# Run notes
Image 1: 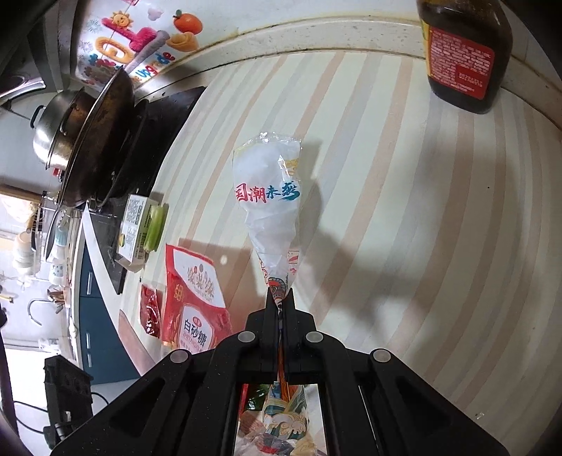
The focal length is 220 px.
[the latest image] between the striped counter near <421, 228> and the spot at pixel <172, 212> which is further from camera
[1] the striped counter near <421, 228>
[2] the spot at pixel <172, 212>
[2]
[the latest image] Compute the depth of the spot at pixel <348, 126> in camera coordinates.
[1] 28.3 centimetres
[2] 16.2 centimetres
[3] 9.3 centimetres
[2]
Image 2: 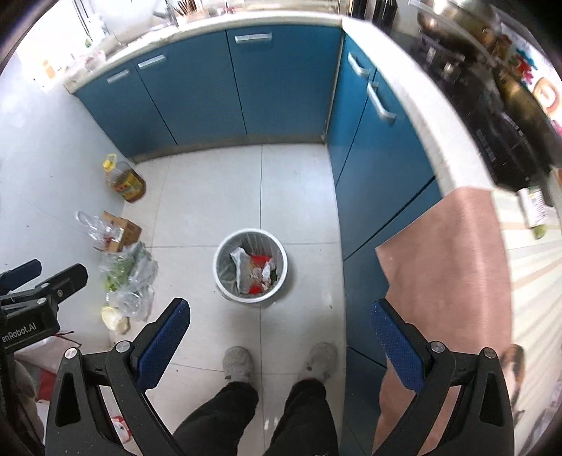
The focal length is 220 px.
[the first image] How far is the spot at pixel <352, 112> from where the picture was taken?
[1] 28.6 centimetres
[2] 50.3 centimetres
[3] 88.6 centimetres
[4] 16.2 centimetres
[4]
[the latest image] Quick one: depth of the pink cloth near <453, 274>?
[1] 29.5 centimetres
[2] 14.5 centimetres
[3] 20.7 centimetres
[3]
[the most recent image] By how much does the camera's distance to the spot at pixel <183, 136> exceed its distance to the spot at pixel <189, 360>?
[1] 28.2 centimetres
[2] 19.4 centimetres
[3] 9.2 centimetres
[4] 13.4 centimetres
[2]
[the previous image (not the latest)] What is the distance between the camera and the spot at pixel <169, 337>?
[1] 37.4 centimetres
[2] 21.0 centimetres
[2]
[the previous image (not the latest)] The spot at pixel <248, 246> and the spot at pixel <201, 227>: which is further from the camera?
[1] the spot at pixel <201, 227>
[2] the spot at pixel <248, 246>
[1]
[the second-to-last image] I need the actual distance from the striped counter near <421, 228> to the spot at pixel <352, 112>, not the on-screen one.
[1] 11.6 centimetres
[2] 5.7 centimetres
[1]
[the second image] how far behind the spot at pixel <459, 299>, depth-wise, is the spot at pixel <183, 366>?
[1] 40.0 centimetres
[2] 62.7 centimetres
[2]
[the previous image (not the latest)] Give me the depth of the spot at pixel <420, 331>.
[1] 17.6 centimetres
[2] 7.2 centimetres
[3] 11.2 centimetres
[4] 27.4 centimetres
[3]
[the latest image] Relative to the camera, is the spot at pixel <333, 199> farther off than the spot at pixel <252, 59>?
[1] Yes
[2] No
[1]
